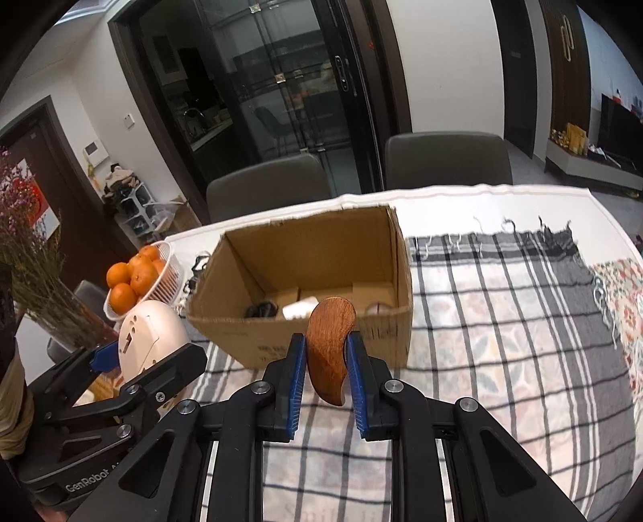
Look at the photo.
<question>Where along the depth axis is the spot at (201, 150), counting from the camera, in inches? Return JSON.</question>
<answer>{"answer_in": 63.5}</answer>
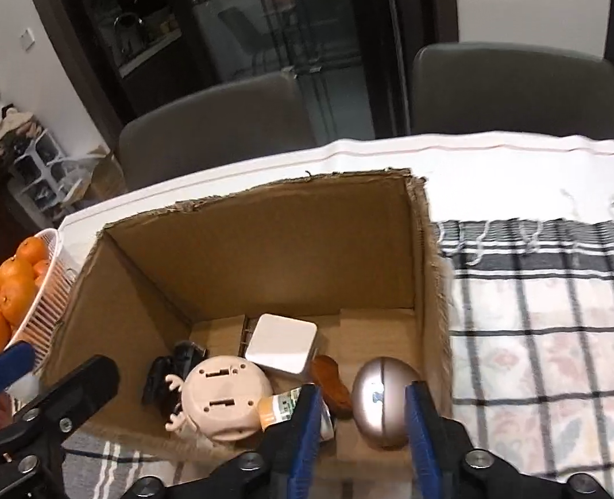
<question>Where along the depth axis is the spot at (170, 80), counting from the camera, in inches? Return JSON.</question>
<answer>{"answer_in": 73.6}</answer>
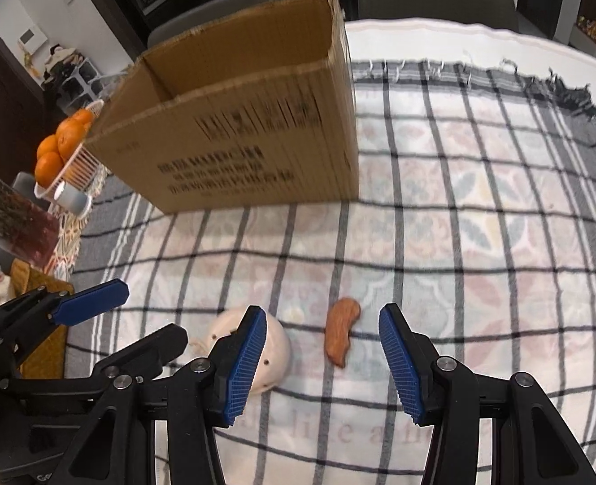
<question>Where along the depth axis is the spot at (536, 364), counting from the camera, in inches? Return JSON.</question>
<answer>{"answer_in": 5.9}</answer>
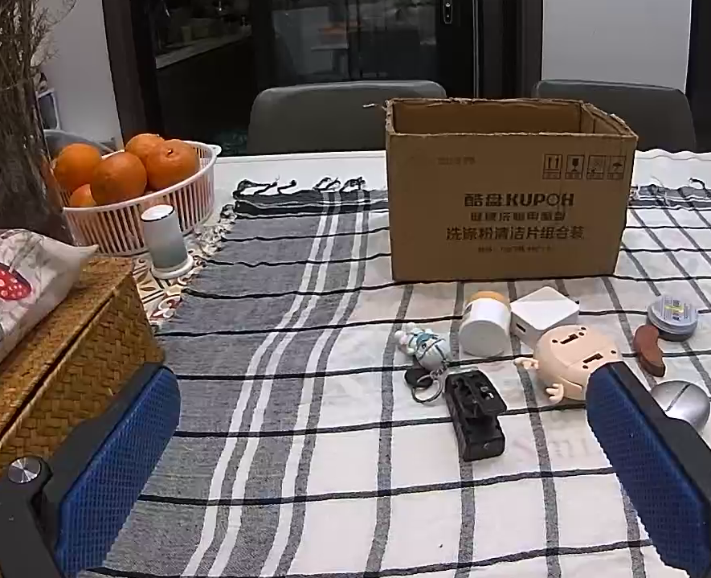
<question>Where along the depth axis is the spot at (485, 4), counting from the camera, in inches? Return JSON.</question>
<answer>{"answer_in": 58.1}</answer>
